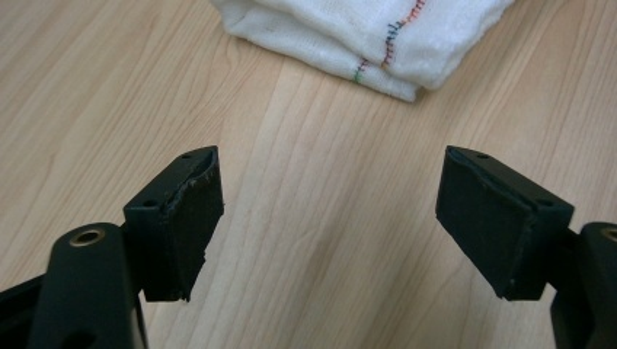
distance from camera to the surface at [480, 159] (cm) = 8.7
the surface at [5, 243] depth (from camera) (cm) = 17.6
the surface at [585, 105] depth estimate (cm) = 13.2
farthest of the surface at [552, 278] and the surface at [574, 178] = surface at [574, 178]
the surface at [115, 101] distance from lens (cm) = 19.6
